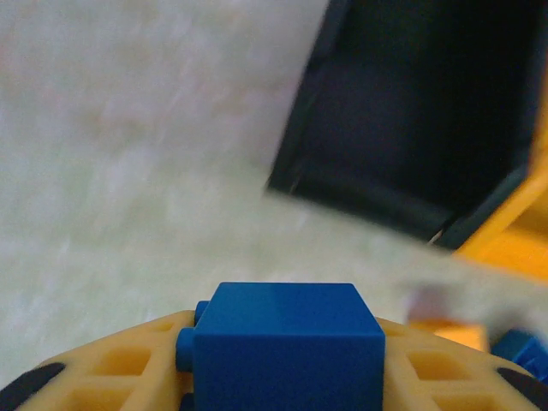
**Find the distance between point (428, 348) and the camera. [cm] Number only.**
7.1

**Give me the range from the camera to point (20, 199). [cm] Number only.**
21.0

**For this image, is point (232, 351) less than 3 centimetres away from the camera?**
No.

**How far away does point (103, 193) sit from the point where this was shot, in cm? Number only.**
21.6

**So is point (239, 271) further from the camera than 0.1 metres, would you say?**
Yes.

